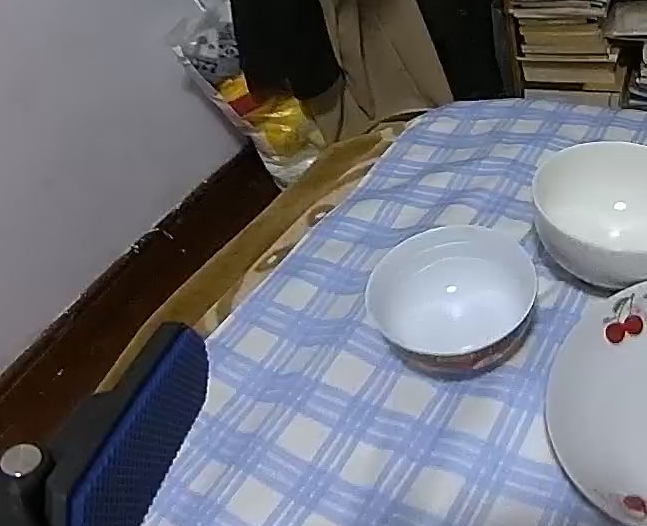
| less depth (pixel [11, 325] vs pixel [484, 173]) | Pixel [484, 173]. |
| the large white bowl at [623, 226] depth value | 44.7 cm. |
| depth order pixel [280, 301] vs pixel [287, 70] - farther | Pixel [287, 70]. |
